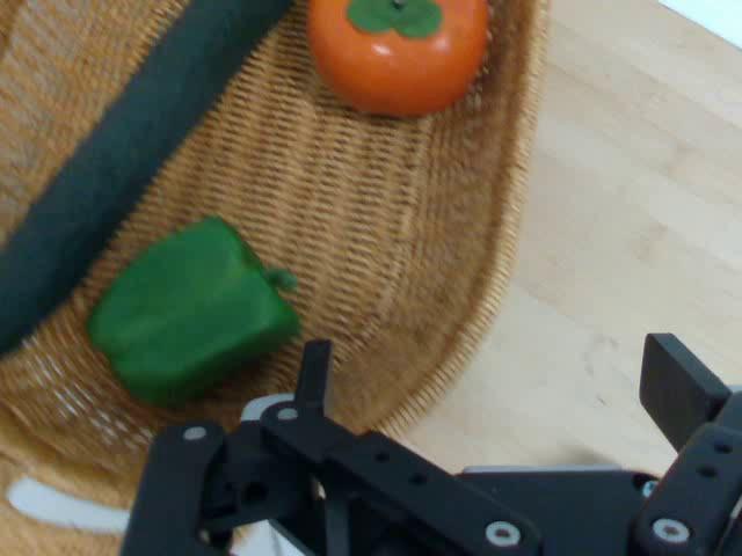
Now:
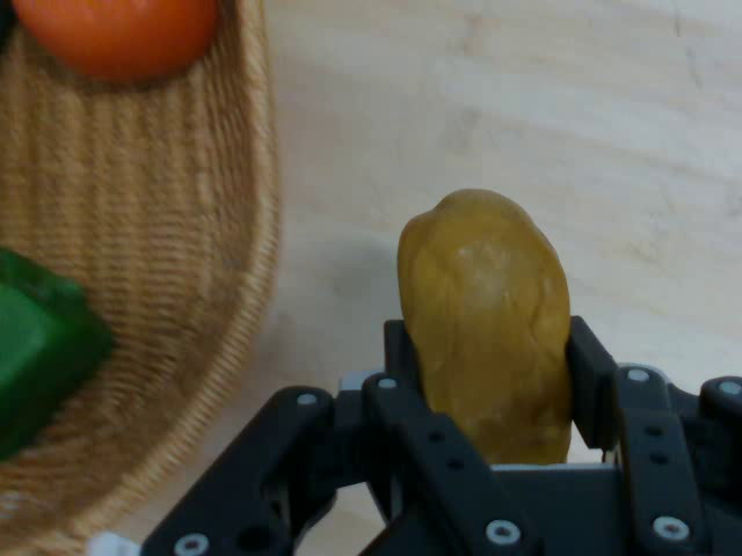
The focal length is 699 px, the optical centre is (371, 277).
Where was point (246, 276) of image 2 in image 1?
[468, 324]
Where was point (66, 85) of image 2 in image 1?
[306, 95]
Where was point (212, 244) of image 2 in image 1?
[400, 272]
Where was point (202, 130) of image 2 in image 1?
[418, 170]
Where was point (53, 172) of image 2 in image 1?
[275, 166]
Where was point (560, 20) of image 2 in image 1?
out of view
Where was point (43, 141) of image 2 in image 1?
[273, 136]
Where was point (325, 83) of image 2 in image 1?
[533, 161]
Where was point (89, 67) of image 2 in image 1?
[348, 90]
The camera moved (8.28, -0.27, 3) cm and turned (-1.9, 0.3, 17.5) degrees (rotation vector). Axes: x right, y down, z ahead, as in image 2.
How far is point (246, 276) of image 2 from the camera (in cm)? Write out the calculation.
In image 1: (468, 324)
Lens distortion: small
Without the rotation = (468, 324) rotated by (1.9, -0.3, -17.5) degrees = (470, 270)
Shift in x = 470 − 246 = 224 px
Pixels from centre = 470 − 371 = 99 px
Depth = (focal length × move right − pixels from centre × move ahead) ÷ shift = (699 × 8.28 − 99 × 3) ÷ 224 = (5787.72 − 297) ÷ 224 = 5490.72 ÷ 224 = 24.5 cm
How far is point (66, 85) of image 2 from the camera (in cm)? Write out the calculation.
In image 1: (306, 95)
Lens distortion: small
Without the rotation = (306, 95) rotated by (1.9, -0.3, -17.5) degrees = (246, 99)
Shift in x = 246 − 66 = 180 px
Pixels from centre = 246 − 371 = -125 px
Depth = (focal length × move right − pixels from centre × move ahead) ÷ shift = (699 × 8.28 − (-125) × 3) ÷ 180 = (5787.72 − (-375)) ÷ 180 = 6162.72 ÷ 180 = 34.2 cm
